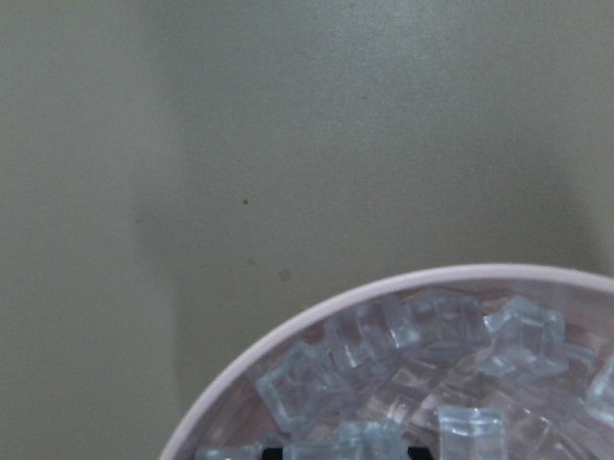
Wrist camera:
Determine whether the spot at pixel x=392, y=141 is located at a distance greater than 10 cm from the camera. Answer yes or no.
Yes.
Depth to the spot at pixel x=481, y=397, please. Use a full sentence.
From the look of it, the spot at pixel x=481, y=397 is 19.4 cm from the camera.
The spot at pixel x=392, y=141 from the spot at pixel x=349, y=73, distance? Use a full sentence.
The segment joining the spot at pixel x=392, y=141 and the spot at pixel x=349, y=73 has a length of 3.8 cm.
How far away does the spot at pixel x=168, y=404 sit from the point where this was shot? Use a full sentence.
From the lens, the spot at pixel x=168, y=404 is about 22.1 cm away.
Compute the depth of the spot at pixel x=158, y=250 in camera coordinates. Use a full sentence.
The spot at pixel x=158, y=250 lies at roughly 21.9 cm from the camera.
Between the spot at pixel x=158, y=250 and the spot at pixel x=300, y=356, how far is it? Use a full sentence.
The estimated distance from the spot at pixel x=158, y=250 to the spot at pixel x=300, y=356 is 8.7 cm.
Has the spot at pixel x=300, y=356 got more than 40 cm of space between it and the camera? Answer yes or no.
No.
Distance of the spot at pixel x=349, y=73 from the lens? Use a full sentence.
In camera coordinates, the spot at pixel x=349, y=73 has a depth of 20.8 cm.
